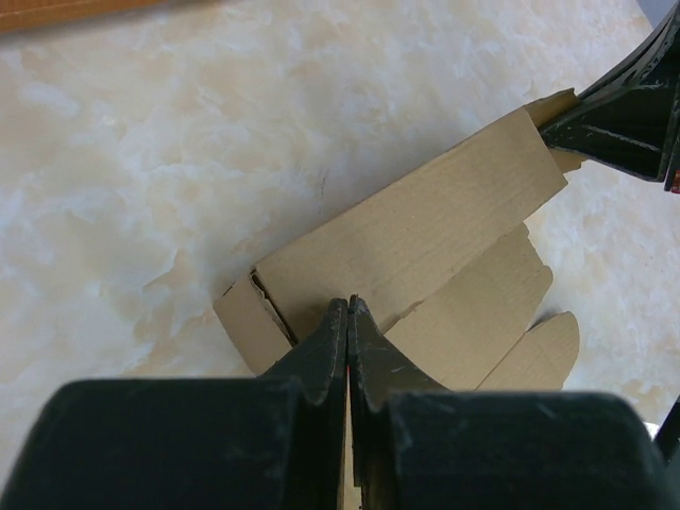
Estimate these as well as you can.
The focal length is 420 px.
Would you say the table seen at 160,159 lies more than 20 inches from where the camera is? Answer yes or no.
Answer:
no
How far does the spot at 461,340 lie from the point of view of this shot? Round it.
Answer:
about 27 centimetres
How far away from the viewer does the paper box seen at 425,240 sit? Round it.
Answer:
about 17 centimetres
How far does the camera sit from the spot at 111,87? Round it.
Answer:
about 22 centimetres
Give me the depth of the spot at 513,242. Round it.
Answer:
about 32 centimetres
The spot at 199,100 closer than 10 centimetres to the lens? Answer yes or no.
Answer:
no
